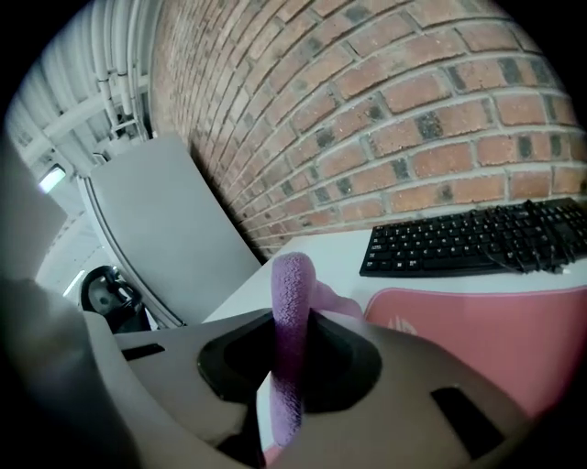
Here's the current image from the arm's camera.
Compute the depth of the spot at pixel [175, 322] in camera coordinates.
44cm
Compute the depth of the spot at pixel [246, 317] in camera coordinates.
8cm
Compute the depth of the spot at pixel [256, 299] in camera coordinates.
29cm
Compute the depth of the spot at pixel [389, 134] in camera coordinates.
17cm
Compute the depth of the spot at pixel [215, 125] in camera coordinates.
40cm
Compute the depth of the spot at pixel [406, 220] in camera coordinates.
24cm
